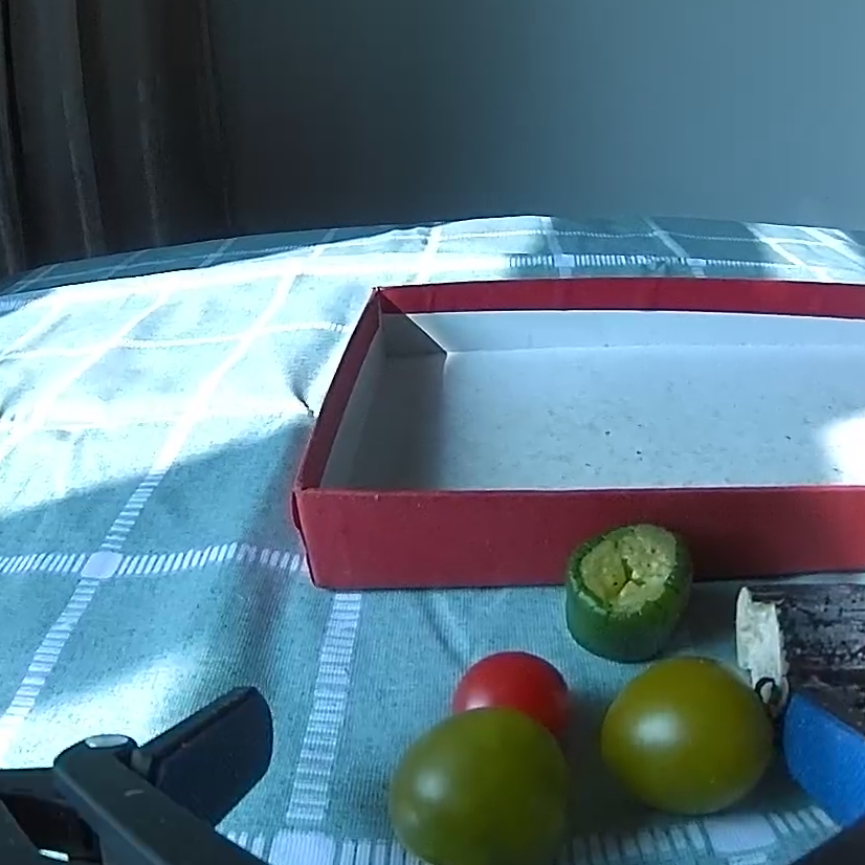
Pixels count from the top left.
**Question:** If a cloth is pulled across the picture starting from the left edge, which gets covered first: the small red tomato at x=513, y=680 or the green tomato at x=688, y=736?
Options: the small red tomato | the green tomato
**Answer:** the small red tomato

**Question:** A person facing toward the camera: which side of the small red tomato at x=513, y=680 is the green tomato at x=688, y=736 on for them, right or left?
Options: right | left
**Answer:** left

